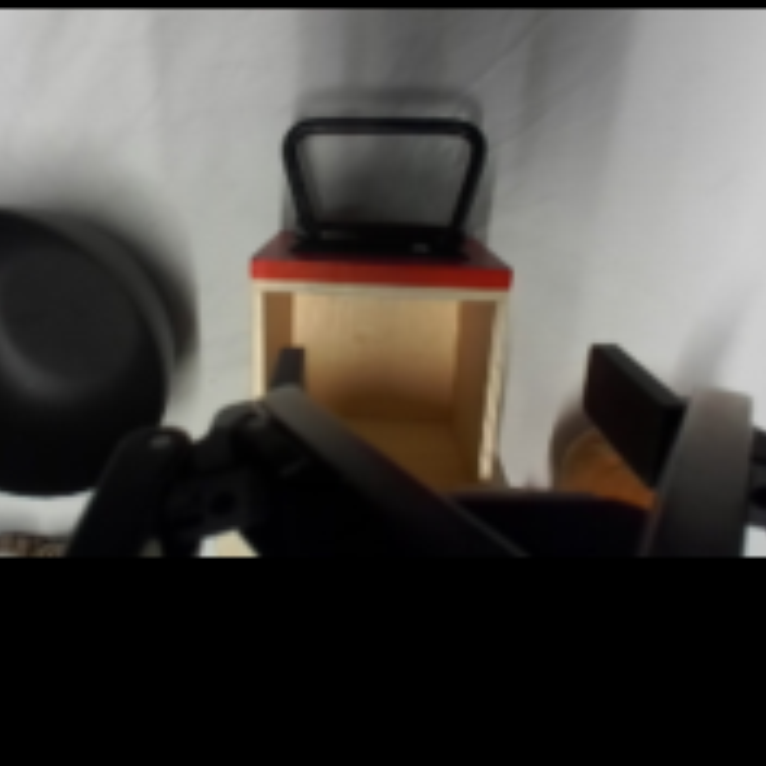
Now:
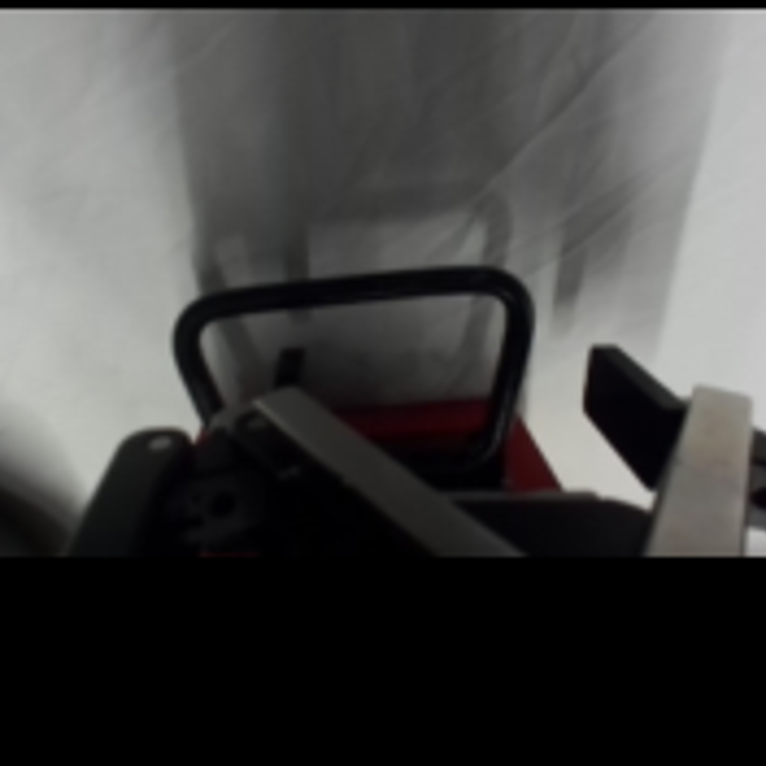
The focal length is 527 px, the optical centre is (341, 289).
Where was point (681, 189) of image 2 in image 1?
[585, 103]
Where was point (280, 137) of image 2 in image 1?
[356, 45]
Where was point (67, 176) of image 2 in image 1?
[234, 56]
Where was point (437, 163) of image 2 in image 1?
[442, 71]
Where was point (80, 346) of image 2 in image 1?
[217, 165]
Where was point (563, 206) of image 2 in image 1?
[514, 106]
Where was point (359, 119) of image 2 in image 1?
[400, 40]
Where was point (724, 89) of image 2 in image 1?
[609, 43]
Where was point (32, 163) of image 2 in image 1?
[217, 46]
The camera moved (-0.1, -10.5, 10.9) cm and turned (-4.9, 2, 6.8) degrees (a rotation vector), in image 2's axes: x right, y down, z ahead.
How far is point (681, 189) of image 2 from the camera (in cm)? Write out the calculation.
In image 1: (585, 103)
Lens distortion: small
Corrected for the turn = (585, 103) rotated by (4.9, -2, -6.8) degrees = (545, 26)
Shift in y = 26 - 189 = -163 px
Pixels from centre = 26 - 289 = -263 px
Depth = (focal length × move down - pixels from centre × move ahead) / shift = (527 × (-10.5) - (-263) × 10.9) / (-163) = (-5533.5 - (-2866.7)) / (-163) = -2666.8 / (-163) = 16.4 cm
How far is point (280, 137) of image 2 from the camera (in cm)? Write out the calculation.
In image 1: (356, 45)
Lens distortion: small
Corrected for the turn = (356, 45) rotated by (4.9, -2, -6.8) degrees = (305, -11)
Shift in y = -11 - 137 = -148 px
Pixels from centre = -11 - 289 = -300 px
Depth = (focal length × move down - pixels from centre × move ahead) / shift = (527 × (-10.5) - (-300) × 10.9) / (-148) = (-5533.5 - (-3270)) / (-148) = -2263.5 / (-148) = 15.3 cm
